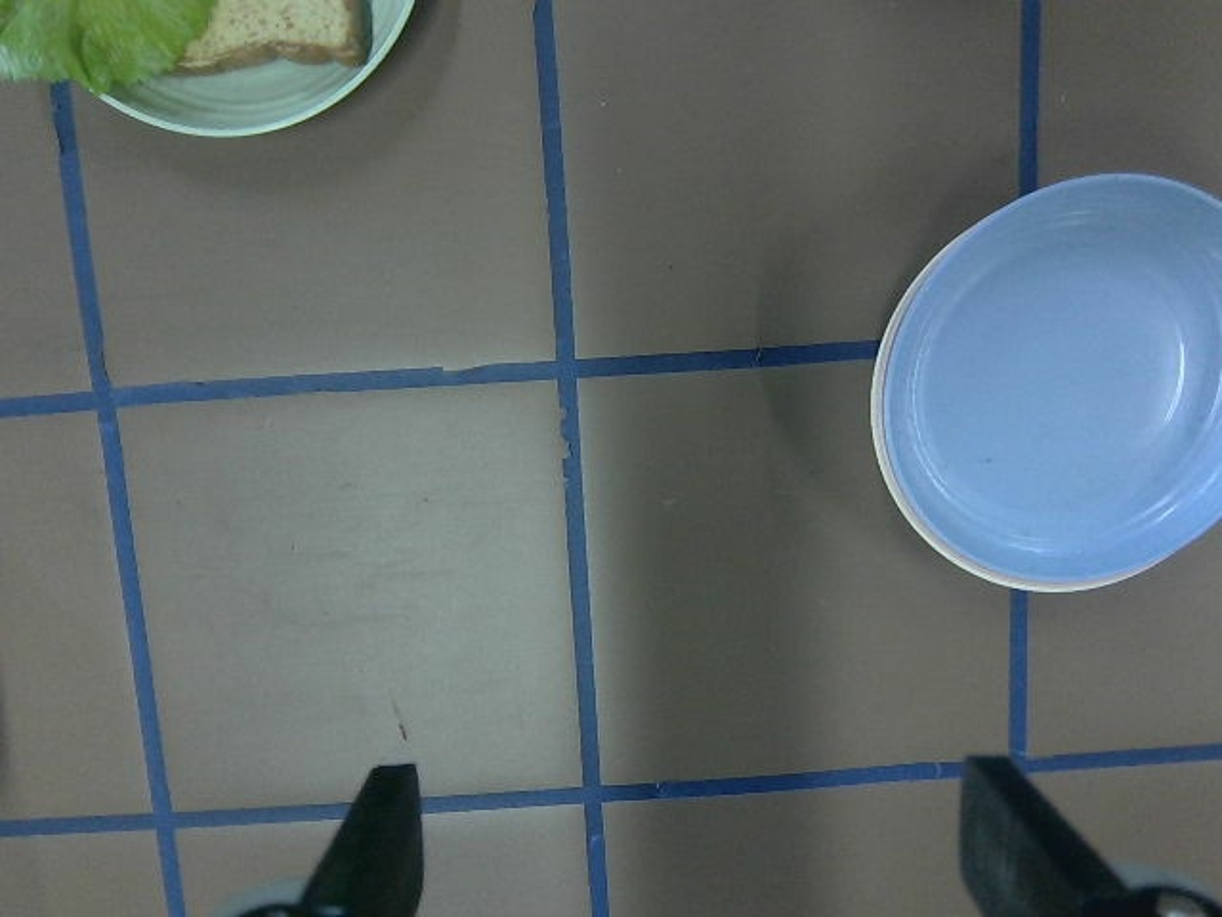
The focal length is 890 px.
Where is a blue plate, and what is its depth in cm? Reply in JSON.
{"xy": [1051, 371], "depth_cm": 46.5}
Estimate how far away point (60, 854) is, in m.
0.522
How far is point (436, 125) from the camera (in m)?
0.447
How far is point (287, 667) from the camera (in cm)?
50.1
